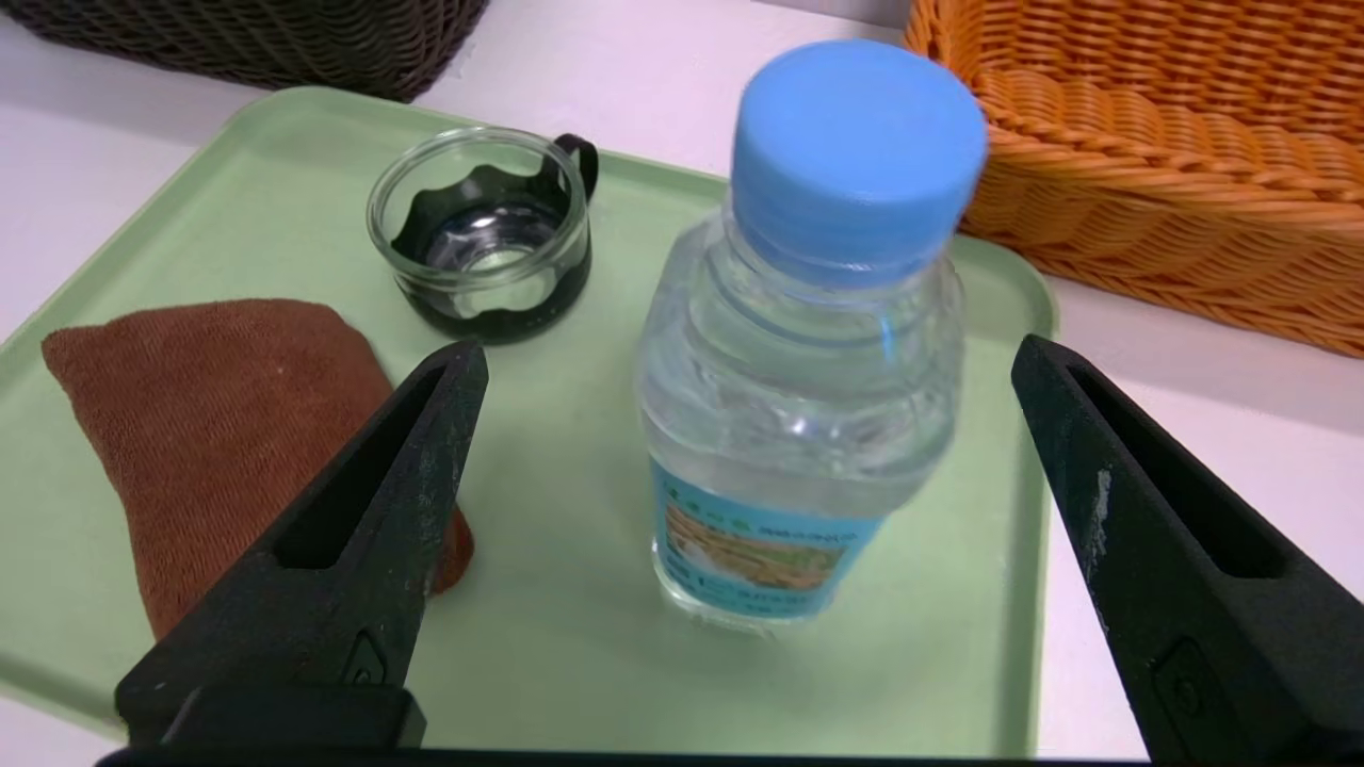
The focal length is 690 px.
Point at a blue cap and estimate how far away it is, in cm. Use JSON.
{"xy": [859, 134], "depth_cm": 8.5}
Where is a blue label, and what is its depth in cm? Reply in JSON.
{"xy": [760, 560], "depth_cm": 15.6}
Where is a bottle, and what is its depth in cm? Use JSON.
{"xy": [797, 374], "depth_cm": 11.0}
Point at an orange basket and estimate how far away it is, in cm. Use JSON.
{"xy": [1172, 182], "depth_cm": 20.9}
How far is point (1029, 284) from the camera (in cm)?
28.4
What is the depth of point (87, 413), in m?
0.194
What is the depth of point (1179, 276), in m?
0.275
